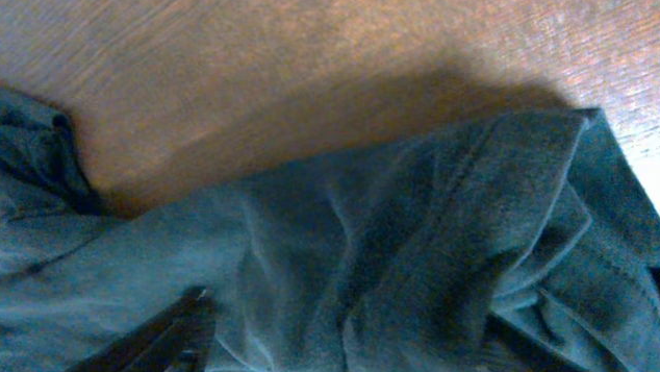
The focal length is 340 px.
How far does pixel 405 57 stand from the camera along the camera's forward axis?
0.146 metres

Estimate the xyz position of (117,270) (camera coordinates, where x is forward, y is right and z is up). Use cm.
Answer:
(19.4, -12.3, -4.9)

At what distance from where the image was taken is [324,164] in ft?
0.548

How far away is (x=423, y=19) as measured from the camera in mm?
141

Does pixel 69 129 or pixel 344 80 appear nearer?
pixel 344 80

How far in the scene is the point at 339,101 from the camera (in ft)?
0.523

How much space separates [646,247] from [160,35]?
240 millimetres

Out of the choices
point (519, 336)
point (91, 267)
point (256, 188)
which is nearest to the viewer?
point (519, 336)

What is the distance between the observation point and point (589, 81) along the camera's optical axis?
0.129 meters

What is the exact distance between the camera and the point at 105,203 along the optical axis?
0.221 meters

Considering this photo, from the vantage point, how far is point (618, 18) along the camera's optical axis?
122 millimetres

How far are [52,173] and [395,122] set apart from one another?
21.5 cm

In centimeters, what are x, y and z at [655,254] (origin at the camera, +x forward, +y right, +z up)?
(12.6, 12.2, -2.6)

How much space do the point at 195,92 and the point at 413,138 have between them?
0.387 ft

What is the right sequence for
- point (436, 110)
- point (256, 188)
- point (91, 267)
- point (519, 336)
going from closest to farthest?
point (519, 336)
point (436, 110)
point (256, 188)
point (91, 267)

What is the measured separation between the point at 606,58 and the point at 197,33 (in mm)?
181

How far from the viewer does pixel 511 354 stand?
0.063m

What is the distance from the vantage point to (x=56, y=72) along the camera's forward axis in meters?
0.207

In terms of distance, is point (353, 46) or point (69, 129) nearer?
point (353, 46)

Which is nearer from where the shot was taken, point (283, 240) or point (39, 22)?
point (283, 240)

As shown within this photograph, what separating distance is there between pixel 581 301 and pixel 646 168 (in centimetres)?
5.8

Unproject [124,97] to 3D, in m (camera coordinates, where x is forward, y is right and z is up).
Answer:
(0.196, -0.121, 0.052)
